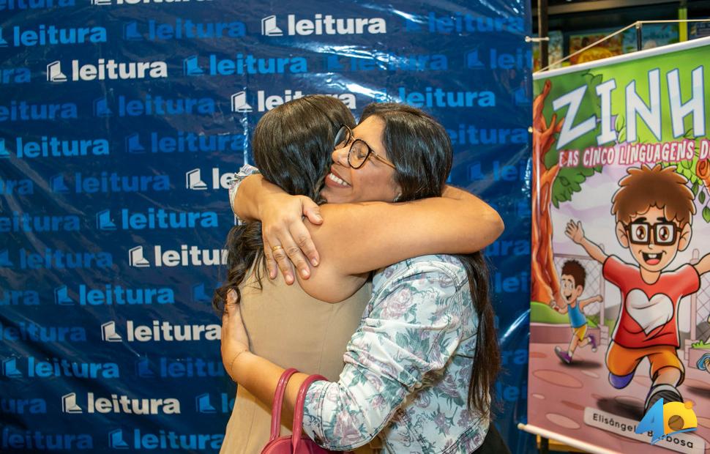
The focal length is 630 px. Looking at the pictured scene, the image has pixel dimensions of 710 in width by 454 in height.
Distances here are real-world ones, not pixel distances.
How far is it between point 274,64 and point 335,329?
2108 millimetres

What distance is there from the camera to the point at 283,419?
45.8 inches

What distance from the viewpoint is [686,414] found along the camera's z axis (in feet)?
7.27

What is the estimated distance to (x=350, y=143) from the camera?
3.99 feet

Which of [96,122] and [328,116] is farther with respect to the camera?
[96,122]

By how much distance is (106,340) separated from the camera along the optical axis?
3.12 m

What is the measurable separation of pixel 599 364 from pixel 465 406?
5.11 feet

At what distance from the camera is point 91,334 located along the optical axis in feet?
10.3

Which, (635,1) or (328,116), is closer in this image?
(328,116)

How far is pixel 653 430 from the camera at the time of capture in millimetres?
2326

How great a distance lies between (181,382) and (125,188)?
100cm

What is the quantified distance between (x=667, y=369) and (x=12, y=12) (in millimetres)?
3372

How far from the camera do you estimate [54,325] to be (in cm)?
315

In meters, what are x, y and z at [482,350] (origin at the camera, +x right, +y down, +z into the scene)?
(0.26, 0.25, 1.26)

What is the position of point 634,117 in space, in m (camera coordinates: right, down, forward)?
(1.06, -0.41, 2.37)

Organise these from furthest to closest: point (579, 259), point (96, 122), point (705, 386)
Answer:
point (96, 122)
point (579, 259)
point (705, 386)

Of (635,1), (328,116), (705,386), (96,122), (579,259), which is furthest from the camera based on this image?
(635,1)

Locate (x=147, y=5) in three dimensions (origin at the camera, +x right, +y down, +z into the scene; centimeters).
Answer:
(-101, -108, 304)

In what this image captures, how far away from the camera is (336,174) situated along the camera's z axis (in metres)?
1.26

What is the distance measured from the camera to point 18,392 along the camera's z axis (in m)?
3.19

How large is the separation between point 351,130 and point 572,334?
1832mm

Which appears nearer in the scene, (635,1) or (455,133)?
(455,133)

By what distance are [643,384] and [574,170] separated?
0.89 meters
